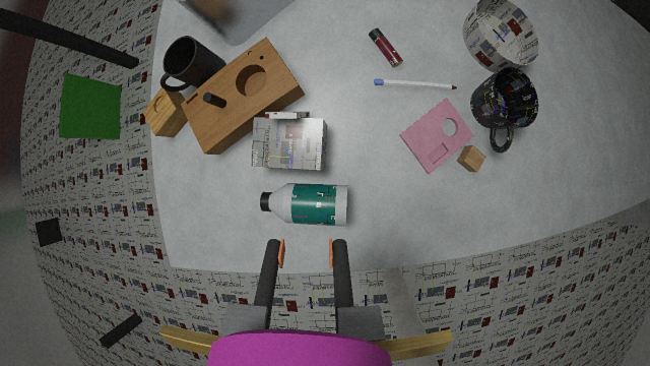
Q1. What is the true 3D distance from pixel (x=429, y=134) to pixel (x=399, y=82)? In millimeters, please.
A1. 93mm

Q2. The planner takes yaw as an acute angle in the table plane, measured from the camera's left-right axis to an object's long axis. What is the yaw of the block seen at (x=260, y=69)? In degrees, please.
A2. 32°

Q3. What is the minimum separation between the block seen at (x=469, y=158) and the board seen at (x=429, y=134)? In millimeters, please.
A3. 5mm

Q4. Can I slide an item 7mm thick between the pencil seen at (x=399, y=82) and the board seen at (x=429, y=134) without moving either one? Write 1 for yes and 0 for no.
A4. 1

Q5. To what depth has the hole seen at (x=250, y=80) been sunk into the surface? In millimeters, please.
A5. 35mm

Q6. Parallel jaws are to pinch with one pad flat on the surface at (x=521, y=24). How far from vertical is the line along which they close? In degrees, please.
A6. 88°

